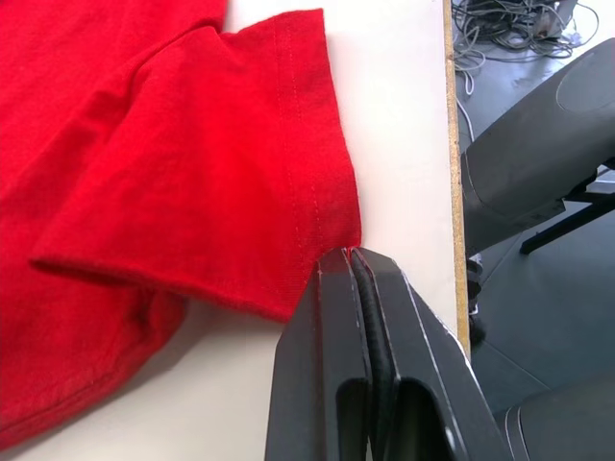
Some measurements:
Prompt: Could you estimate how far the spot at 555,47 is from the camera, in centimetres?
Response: approx. 104.2 centimetres

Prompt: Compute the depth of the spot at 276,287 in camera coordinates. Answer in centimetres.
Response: approx. 9.5 centimetres

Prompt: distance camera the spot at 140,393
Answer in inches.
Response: approx. 3.7 inches

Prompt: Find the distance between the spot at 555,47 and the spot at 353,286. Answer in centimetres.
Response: approx. 130.1 centimetres

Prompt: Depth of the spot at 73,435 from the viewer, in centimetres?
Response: approx. 9.0 centimetres

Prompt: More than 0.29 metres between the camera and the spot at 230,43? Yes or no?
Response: no

